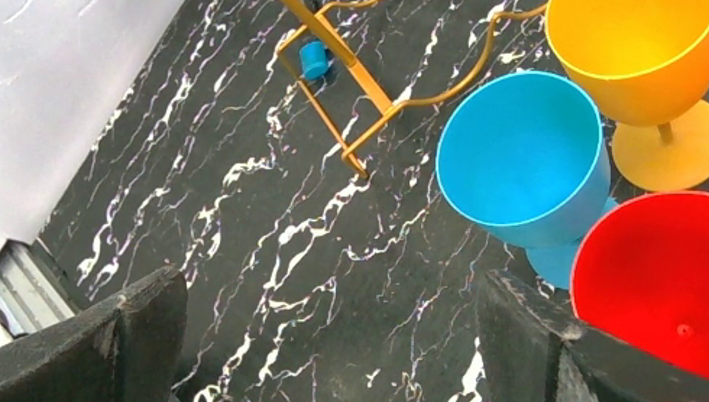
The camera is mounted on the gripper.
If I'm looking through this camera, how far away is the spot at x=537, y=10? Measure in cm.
52.4 centimeters.
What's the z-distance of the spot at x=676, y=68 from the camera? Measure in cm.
29.0 centimeters.
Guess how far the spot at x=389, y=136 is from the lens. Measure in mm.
562 millimeters.
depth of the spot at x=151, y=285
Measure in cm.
12.8 centimeters.
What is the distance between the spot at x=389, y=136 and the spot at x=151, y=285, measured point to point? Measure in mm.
446 millimeters.
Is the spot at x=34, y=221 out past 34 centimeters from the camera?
Yes.
